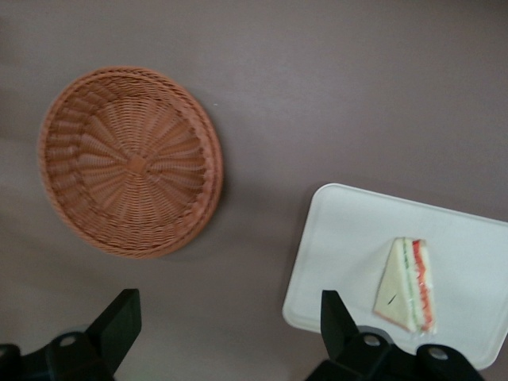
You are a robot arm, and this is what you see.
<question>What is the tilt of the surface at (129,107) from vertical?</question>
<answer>About 88°.</answer>
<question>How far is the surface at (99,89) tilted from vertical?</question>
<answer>About 31°.</answer>
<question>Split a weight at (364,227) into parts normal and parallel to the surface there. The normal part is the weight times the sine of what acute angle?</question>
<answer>About 90°.</answer>
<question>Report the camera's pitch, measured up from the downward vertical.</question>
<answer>About 11°.</answer>
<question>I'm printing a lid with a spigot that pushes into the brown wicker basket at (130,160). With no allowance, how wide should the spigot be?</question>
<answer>About 27.4 cm.</answer>
